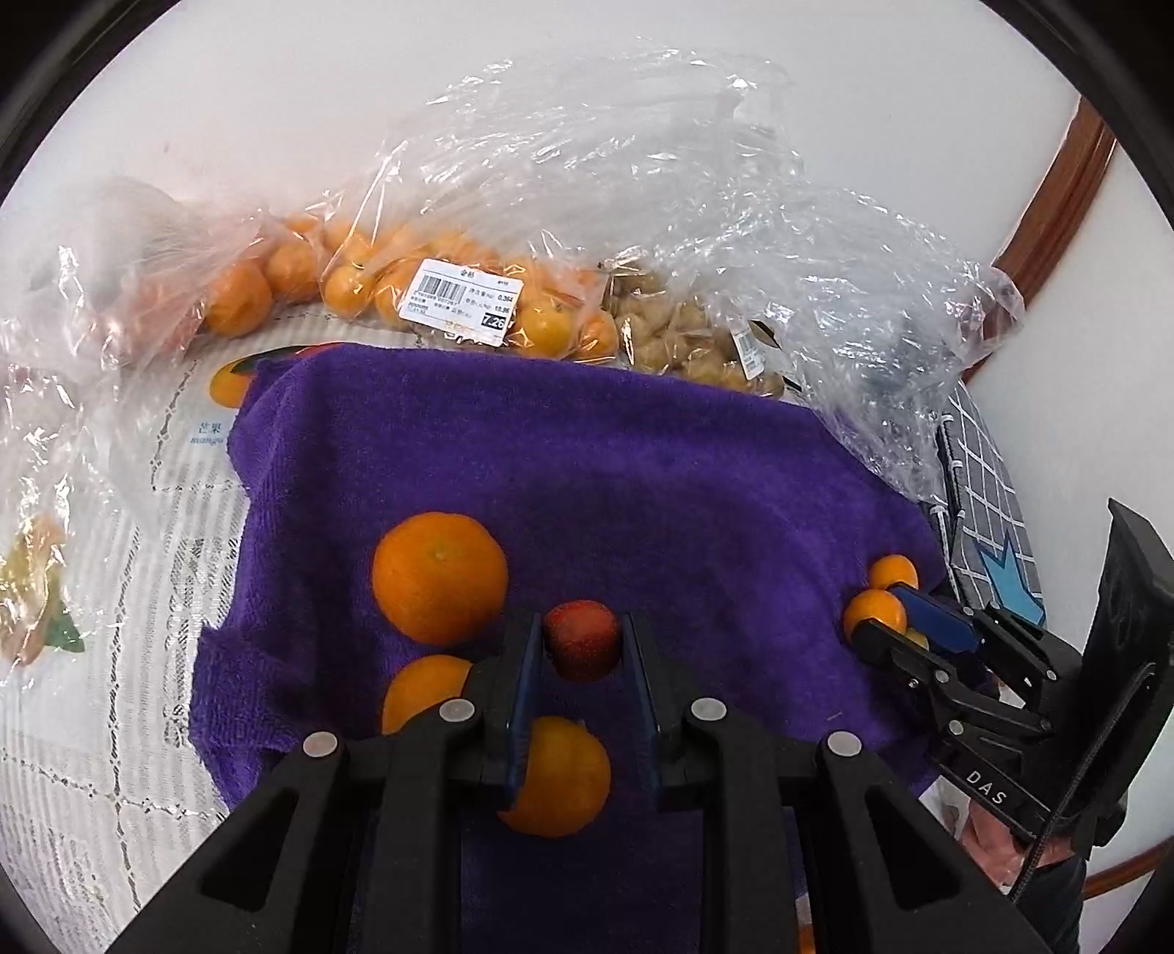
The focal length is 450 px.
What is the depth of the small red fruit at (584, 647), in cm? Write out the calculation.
True size: about 2.2 cm
Edges: (579, 600), (588, 682)
Apparent size = sqrt((588 - 579)^2 + (682 - 600)^2) = 82 px
Distance from the camera = focal length * true size / apparent size = 450 * 2.2 / 82 = 12.1 cm
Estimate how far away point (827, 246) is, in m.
0.217
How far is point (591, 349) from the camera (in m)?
0.233
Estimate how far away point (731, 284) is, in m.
0.238
